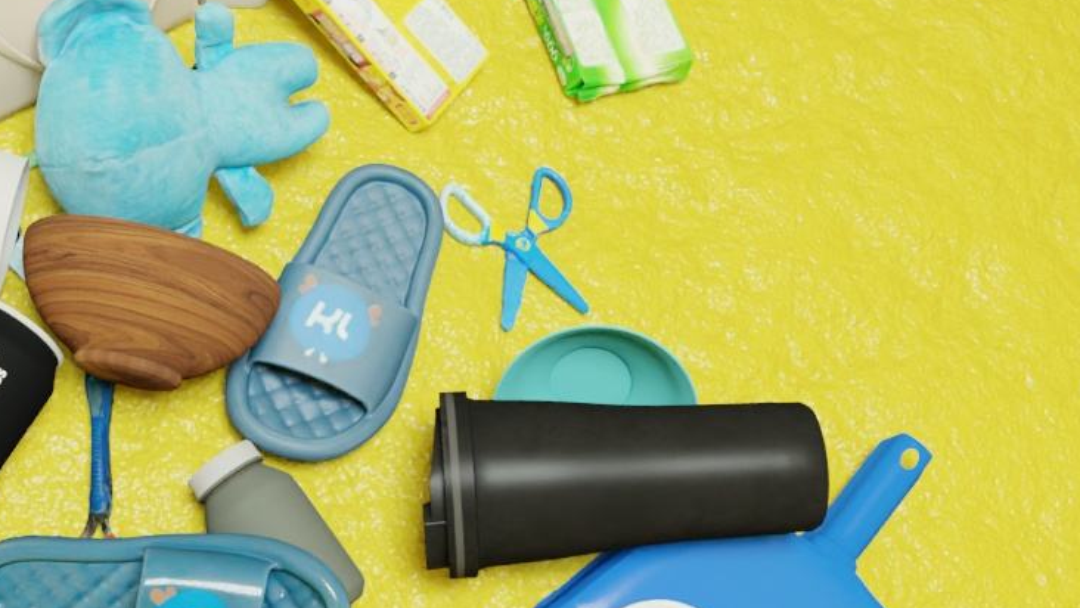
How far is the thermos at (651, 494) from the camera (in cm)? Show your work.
Edge pixels: (429, 484), (828, 484)
Physical size across the line of sight ≈ 22.6 cm
Size in pixels = 828 − 429 = 399 px
Focal length ≈ 1350 px
Distance from the camera = focal length × physical size ÷ size in pixels = 1350 × 22.6 ÷ 399 = 76.5 cm
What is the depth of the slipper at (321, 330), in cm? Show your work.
Edge pixels: (419, 176), (269, 454)
Physical size across the line of sight ≈ 19.3 cm
Size in pixels = √((419 − 269)² + (454 − 176)²) = 316 px
Distance from the camera = focal length × physical size ÷ size in pixels = 1350 × 19.3 ÷ 316 = 82.5 cm
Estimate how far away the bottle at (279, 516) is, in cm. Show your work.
Edge pixels: (203, 465), (359, 597)
Physical size across the line of sight ≈ 11.5 cm
Size in pixels = √((359 − 203)² + (597 − 465)²) = 204 px
Distance from the camera = focal length × physical size ÷ size in pixels = 1350 × 11.5 ÷ 204 = 76.1 cm
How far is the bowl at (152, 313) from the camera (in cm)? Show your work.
Edge pixels: (23, 248), (276, 312)
Physical size across the line of sight ≈ 14.6 cm
Size in pixels = √((276 − 23)² + (312 − 248)²) = 261 px
Distance from the camera = focal length × physical size ÷ size in pixels = 1350 × 14.6 ÷ 261 = 75.5 cm
